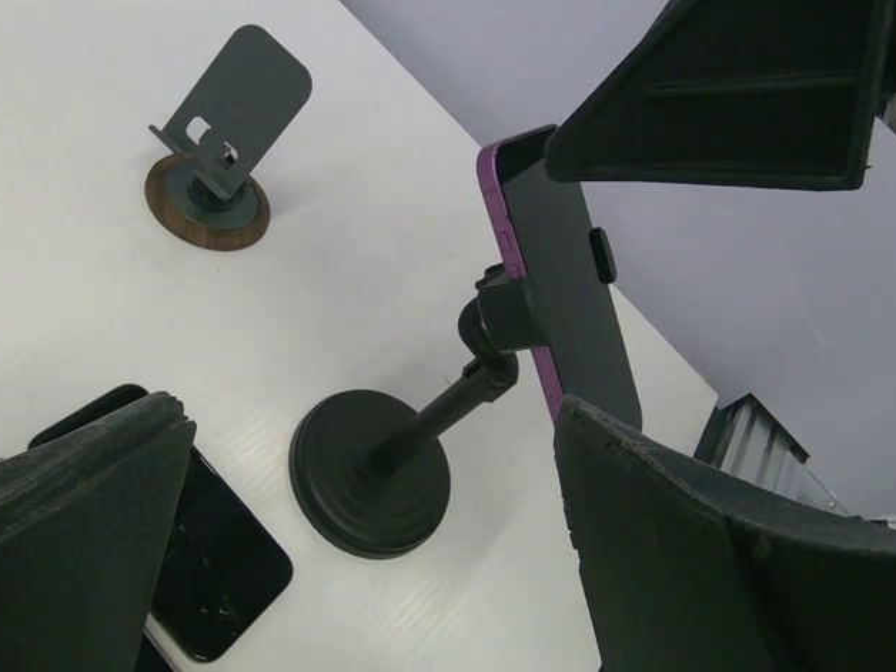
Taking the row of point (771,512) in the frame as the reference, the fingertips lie above it.
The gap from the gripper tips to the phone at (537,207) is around 4.7 in.
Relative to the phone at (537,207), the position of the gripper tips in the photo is lower.
